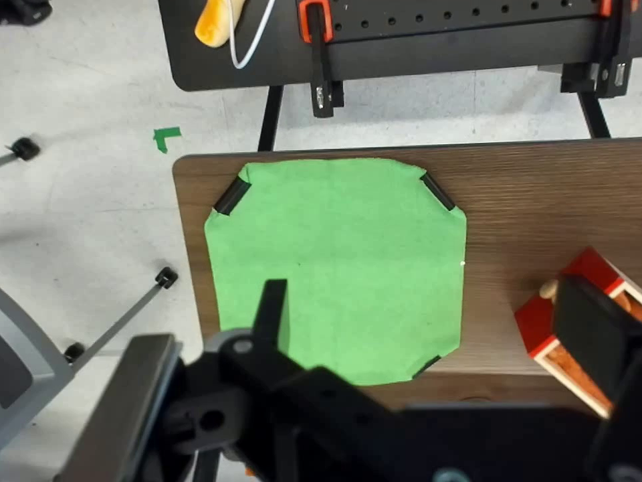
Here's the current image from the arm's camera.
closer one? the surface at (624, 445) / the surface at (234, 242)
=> The surface at (624, 445)
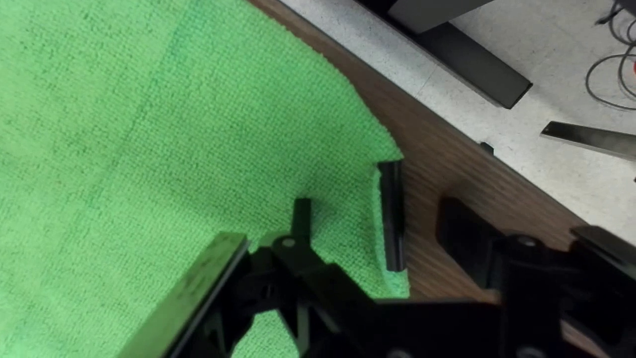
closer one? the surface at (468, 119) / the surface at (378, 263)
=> The surface at (378, 263)
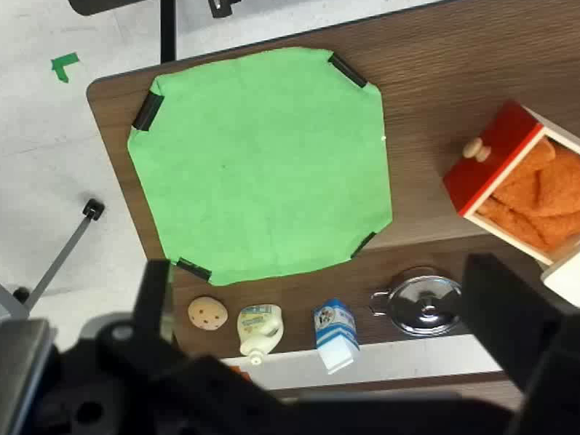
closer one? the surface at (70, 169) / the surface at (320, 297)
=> The surface at (320, 297)
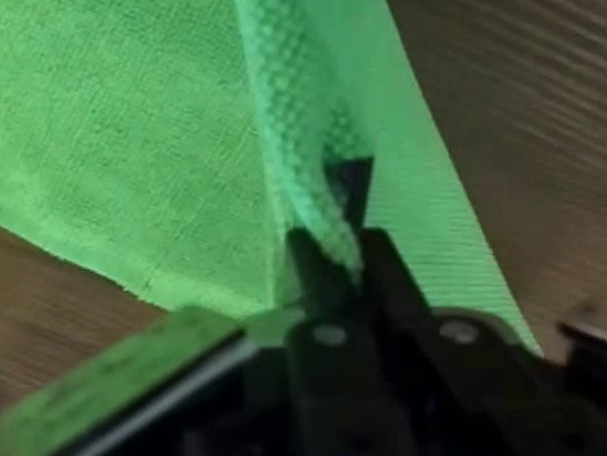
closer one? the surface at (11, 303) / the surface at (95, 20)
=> The surface at (95, 20)
